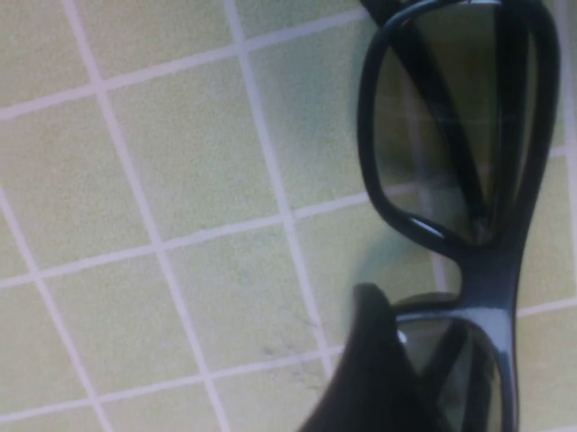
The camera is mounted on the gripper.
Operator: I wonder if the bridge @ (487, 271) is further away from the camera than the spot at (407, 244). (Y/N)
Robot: N
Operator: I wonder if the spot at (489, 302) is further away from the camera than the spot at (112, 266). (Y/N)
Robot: N
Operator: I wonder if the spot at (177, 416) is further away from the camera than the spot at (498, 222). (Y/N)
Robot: Y
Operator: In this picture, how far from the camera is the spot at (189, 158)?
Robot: 16.1 centimeters.
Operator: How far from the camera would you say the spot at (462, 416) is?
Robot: 18.0 centimeters.
